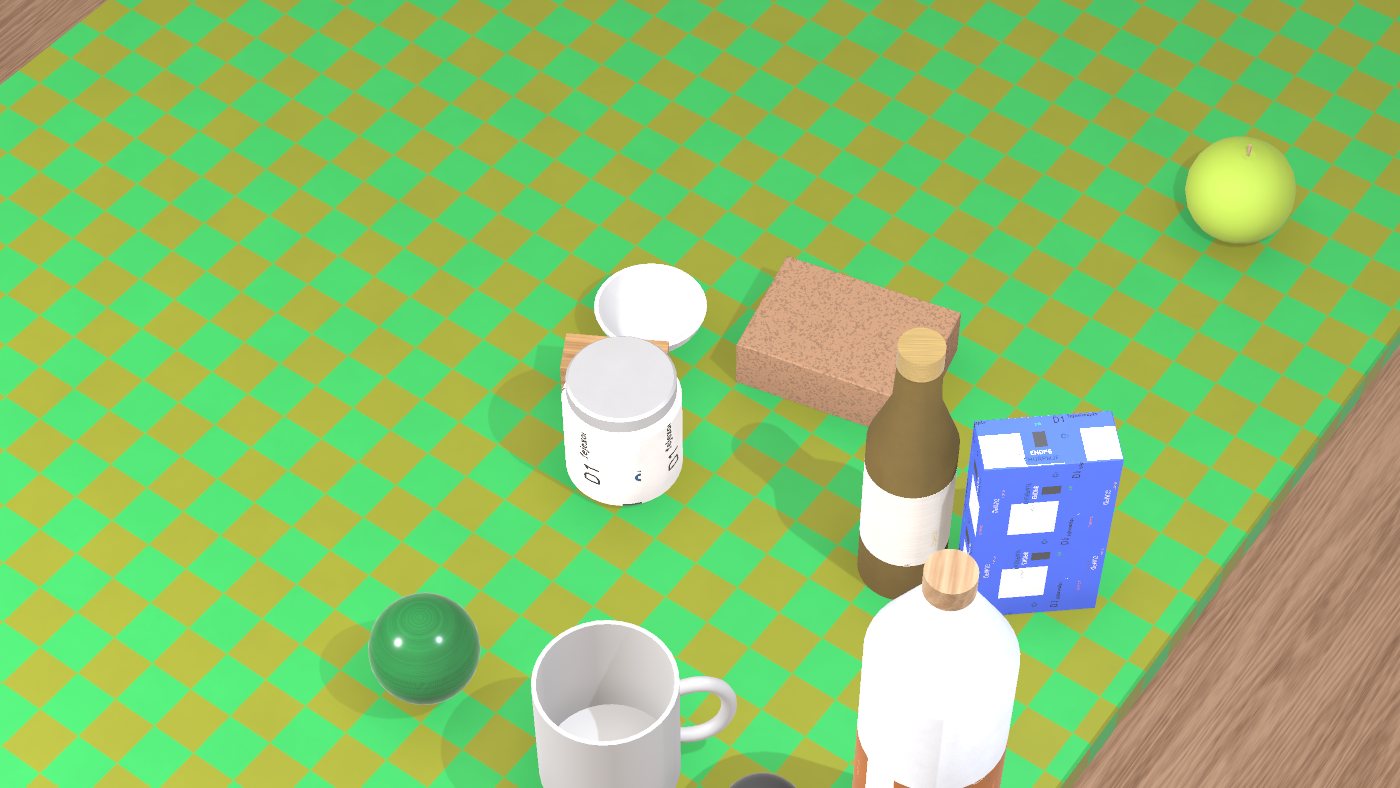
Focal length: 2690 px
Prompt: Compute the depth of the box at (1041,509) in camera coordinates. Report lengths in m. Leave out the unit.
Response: 1.71

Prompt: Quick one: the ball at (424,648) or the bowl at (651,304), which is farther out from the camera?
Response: bowl

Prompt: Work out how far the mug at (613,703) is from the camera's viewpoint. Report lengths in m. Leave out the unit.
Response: 1.75

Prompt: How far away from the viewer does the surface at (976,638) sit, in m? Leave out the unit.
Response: 1.46

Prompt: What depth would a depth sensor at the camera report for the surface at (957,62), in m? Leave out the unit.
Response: 2.14

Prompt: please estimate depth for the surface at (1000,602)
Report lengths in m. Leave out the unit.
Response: 1.79

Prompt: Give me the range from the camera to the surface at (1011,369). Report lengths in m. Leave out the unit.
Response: 1.94

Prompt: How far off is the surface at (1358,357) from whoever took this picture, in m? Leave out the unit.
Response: 1.94

